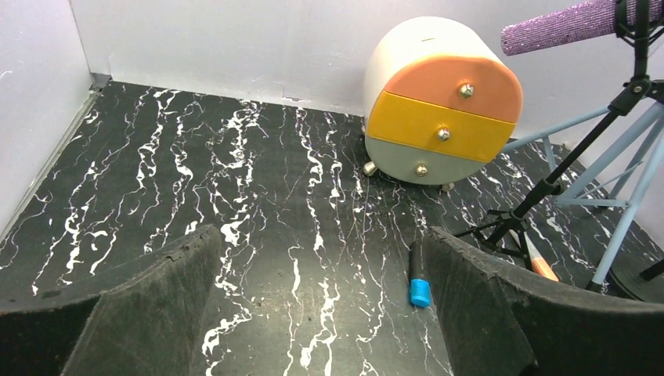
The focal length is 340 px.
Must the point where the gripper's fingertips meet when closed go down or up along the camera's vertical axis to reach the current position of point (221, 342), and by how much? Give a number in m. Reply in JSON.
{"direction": "down", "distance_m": 0.148}

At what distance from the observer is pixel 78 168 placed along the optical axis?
0.487 m

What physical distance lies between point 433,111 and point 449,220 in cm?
20.0

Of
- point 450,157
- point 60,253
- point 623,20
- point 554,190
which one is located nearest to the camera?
point 623,20

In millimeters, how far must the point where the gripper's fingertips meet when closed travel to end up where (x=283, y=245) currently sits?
338

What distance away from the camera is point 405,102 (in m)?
0.500

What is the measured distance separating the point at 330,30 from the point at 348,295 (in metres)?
0.498

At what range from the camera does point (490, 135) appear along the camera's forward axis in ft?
1.746

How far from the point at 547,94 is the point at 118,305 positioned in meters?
0.988

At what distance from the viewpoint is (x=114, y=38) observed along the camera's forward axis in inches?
24.29

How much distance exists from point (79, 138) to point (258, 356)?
44.1 cm

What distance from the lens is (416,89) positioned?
1.600 ft

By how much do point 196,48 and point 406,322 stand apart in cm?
60.5

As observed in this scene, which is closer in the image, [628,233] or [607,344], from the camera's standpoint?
[607,344]

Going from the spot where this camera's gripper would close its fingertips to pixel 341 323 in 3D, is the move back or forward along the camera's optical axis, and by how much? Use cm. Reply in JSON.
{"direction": "forward", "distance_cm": 26.9}

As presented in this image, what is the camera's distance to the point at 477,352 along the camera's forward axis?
96 mm

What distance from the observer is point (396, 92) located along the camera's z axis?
0.493 meters

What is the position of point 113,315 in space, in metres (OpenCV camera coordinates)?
(-0.047, 0.028, 0.075)

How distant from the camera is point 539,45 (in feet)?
1.314

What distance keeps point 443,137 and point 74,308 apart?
52.3 centimetres

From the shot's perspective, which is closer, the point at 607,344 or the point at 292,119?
the point at 607,344

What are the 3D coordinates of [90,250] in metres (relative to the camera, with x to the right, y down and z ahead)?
(-0.287, 0.072, 0.408)

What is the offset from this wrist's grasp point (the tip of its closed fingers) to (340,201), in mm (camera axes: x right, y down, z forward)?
(26, 0, 414)

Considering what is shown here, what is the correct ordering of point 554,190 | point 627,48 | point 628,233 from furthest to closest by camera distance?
point 627,48, point 628,233, point 554,190

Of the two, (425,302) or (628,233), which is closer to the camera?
(425,302)

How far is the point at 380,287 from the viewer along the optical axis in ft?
1.529

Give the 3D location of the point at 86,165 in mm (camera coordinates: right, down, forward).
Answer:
(-354, -38, 495)
